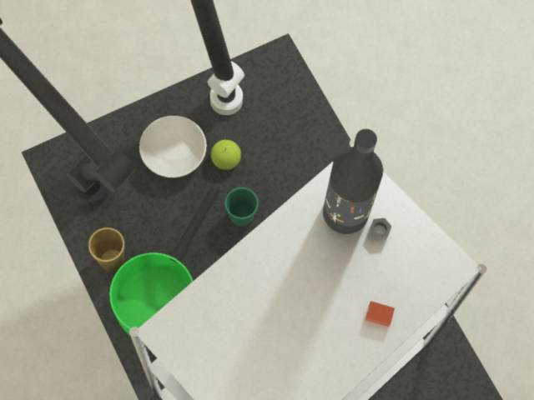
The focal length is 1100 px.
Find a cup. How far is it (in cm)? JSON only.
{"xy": [108, 248], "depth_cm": 231.5}
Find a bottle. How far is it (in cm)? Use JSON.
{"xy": [353, 185], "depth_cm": 159.0}
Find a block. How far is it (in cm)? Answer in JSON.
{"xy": [380, 313], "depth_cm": 171.3}
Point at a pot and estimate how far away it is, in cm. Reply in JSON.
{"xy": [154, 277], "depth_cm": 230.6}
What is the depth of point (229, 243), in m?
2.340
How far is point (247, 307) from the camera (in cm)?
172.9
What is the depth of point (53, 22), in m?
3.361
